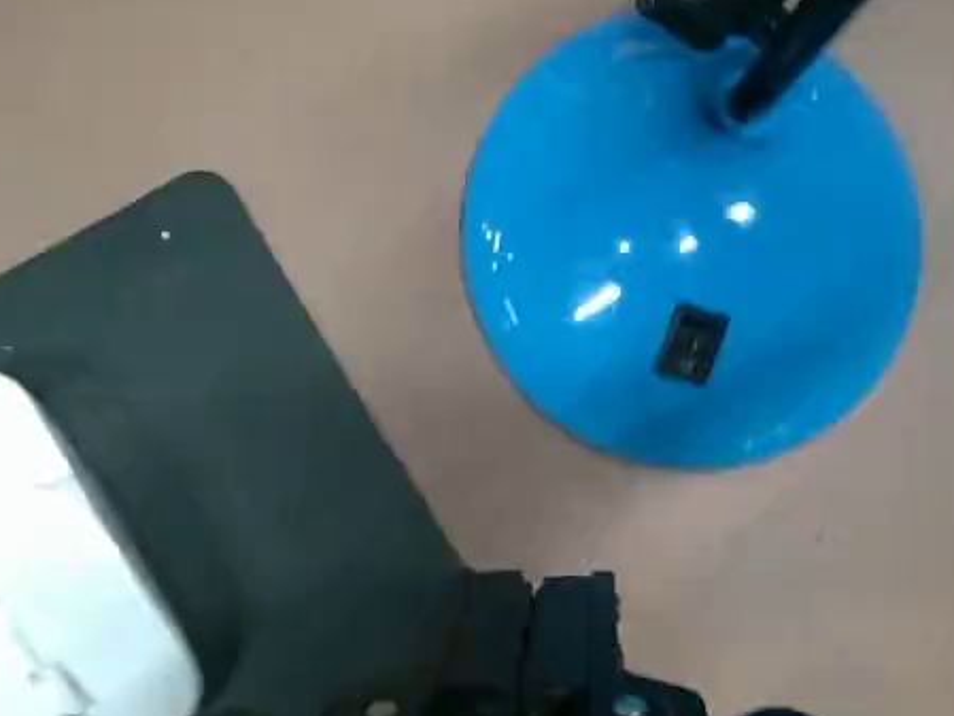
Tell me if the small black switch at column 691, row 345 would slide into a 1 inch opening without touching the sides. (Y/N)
Y.
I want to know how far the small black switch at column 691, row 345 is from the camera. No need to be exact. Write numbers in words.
Eight inches.
